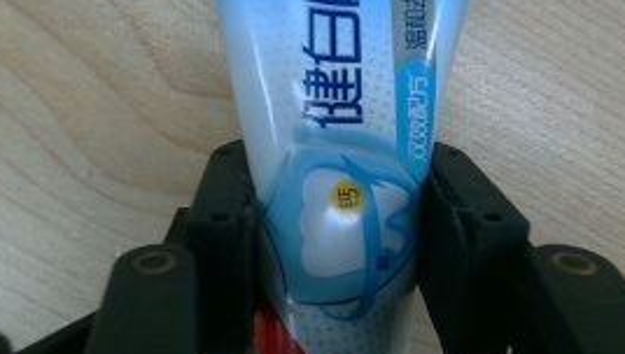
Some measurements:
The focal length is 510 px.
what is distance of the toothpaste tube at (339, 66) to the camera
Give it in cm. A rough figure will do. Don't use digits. eight centimetres
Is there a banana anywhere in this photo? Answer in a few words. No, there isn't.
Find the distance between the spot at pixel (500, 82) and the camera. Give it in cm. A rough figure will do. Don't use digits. eleven centimetres
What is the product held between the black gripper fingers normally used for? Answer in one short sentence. It is used for cleaning teeth.
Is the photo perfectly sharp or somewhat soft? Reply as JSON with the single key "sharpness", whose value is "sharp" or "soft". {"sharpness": "soft"}
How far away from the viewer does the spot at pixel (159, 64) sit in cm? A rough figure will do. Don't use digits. eleven centimetres
